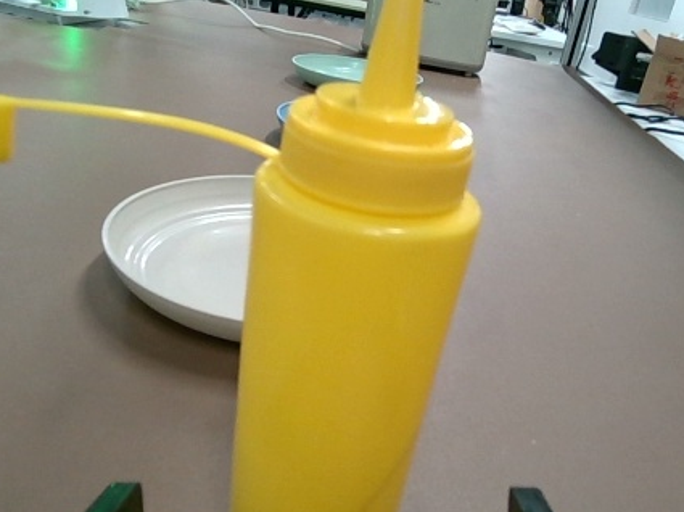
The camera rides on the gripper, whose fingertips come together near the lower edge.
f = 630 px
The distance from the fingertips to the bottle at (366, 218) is 8.9 cm.
